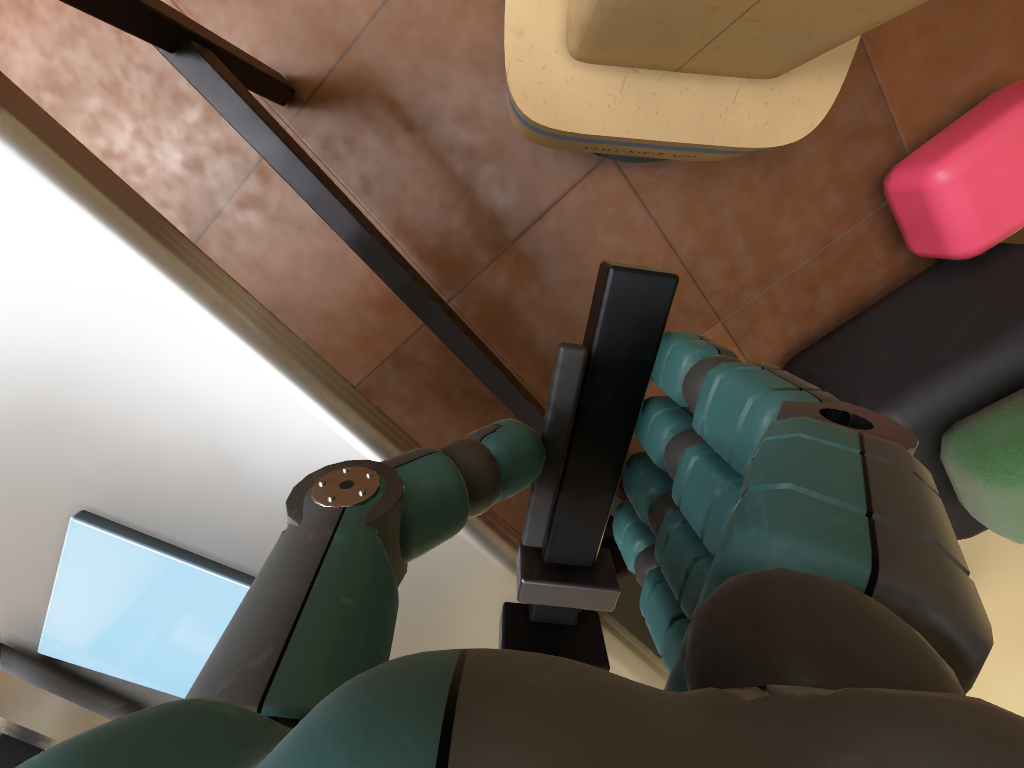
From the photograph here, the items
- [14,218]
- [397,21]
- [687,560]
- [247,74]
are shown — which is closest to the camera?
[687,560]

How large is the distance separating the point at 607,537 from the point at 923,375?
695 mm

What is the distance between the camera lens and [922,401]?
0.663 metres

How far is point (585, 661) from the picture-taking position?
7.64 inches

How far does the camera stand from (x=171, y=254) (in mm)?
177

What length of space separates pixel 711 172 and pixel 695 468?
2.894 feet

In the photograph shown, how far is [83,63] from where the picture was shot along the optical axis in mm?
719

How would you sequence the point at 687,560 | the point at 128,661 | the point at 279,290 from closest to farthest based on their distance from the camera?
the point at 687,560 → the point at 128,661 → the point at 279,290

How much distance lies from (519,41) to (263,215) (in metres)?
0.614

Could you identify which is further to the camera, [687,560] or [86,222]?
[86,222]

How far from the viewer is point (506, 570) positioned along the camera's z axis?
24.5cm

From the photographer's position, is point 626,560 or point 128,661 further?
point 128,661

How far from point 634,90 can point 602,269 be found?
60.0 cm

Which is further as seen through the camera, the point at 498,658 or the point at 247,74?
the point at 247,74

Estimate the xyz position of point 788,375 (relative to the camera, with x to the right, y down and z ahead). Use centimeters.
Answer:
(7.8, -0.2, 11.0)

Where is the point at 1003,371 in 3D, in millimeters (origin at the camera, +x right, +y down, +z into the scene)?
(793, -20, 628)

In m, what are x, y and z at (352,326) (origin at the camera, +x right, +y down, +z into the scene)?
(-0.376, -0.136, 0.919)

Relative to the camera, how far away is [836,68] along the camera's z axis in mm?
565

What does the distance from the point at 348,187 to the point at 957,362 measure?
116.0 cm

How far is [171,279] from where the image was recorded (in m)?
0.175

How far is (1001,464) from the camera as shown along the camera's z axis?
56.4 cm

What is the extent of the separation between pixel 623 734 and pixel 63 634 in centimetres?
40.6

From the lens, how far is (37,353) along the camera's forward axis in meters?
0.187
